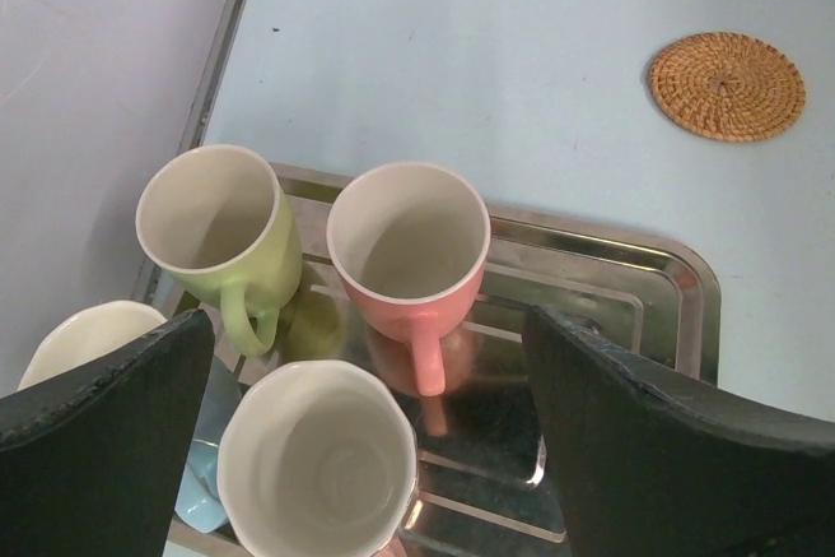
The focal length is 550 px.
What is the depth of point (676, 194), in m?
0.380
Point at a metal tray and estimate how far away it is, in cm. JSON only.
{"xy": [623, 279], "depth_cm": 35.5}
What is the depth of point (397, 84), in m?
0.456
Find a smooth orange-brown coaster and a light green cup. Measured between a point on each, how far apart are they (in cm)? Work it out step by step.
Smooth orange-brown coaster: pixel (728, 86), depth ≈ 41.1 cm
Light green cup: pixel (218, 235), depth ≈ 36.3 cm
Offset in the image plane ≈ 39.0 cm
Depth offset = 41.1 − 36.3 = 4.8 cm
Total distance = √(offset in the image plane² + depth offset²) = √(39.0² + 4.8²) = 39.3 cm
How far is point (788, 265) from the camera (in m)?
0.348
